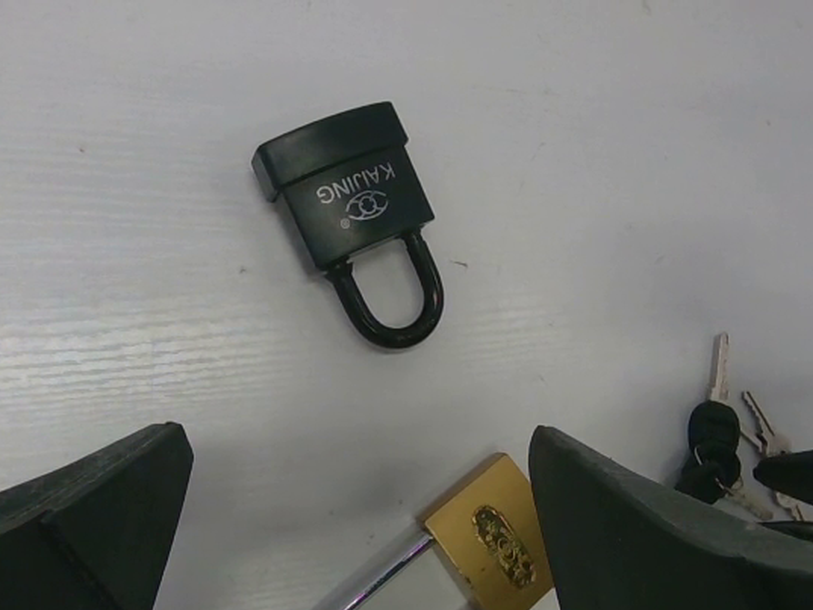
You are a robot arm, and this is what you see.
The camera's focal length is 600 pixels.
Which object has less sideways clearance from the picture's right border, the padlock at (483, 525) or the black lock?
the padlock
To line the padlock up horizontally with the black lock in the image, which way should it slide, left or right?
left
